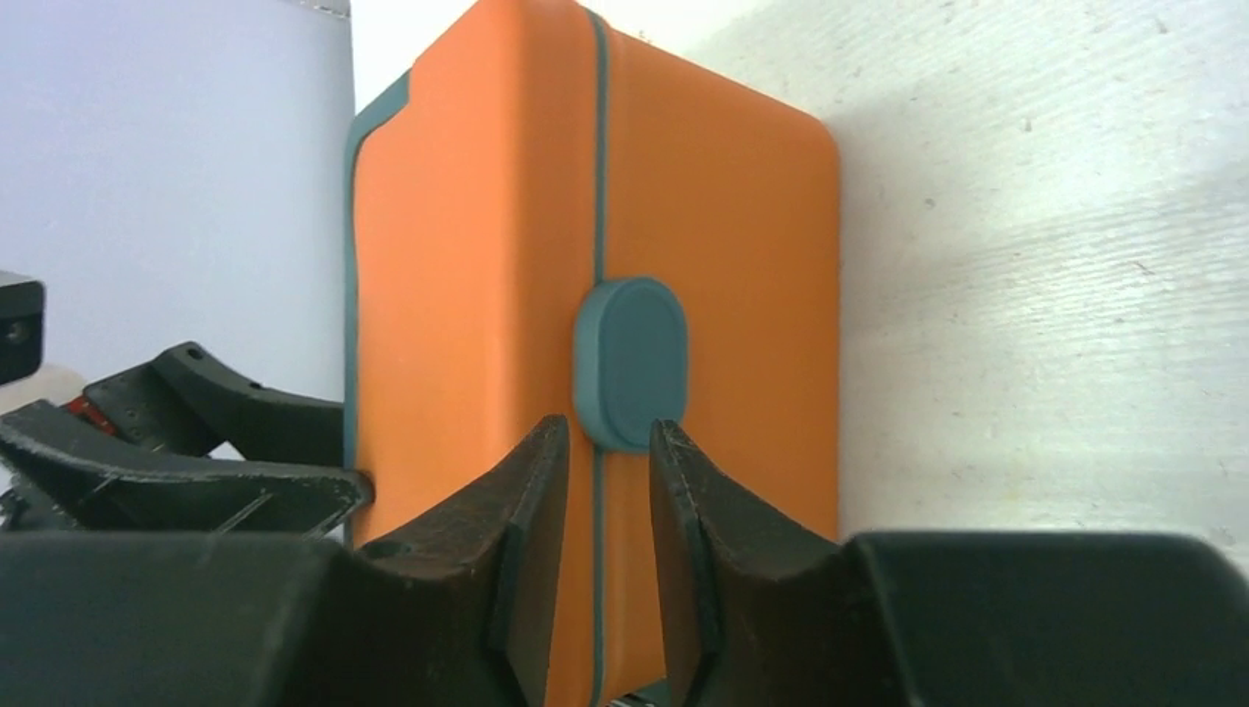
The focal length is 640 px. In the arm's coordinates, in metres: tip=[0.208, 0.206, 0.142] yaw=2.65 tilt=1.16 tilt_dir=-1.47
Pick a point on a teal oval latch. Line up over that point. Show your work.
Teal oval latch: at (629, 361)
Where the gripper would land: (908, 401)
Gap right in the image ~ -0.014 m
Gap up in the image ~ 0.016 m
Image right, in the arm's axes = (cos(yaw), sin(yaw)) = (cos(2.65), sin(2.65)) = (-0.882, 0.472)
Image up, in the arm's axes = (-sin(yaw), cos(yaw)) = (-0.472, -0.882)
Move = gap right * image right + gap up * image up = -0.014 * (-0.882, 0.472) + 0.016 * (-0.472, -0.882) = (0.005, -0.021) m
Goal = tip + move = (0.208, 0.206) + (0.005, -0.021) = (0.213, 0.185) m
Length of the move = sqrt(0.005**2 + (-0.021)**2) = 0.022 m
Lined up already (within 0.02 m)? 0.022 >= 0.02, so no
